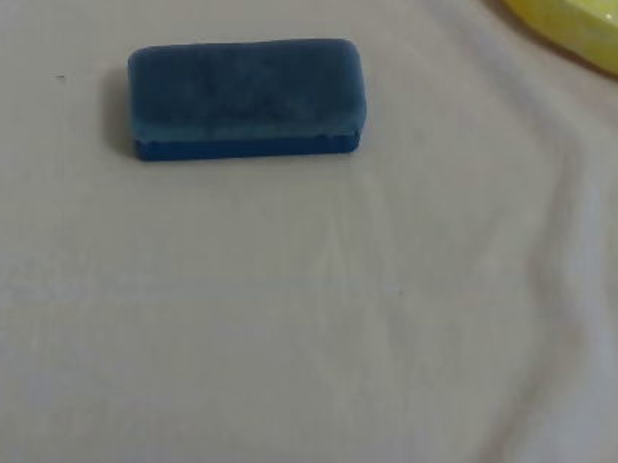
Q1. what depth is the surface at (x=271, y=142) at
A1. Around 43 cm.

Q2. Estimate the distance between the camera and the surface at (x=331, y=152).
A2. Around 45 cm.

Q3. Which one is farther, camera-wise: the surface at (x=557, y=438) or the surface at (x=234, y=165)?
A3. The surface at (x=234, y=165).

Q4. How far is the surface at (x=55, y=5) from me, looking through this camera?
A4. Around 49 cm.

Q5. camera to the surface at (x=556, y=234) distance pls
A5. Around 43 cm.

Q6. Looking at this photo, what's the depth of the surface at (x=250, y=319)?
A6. Around 40 cm.

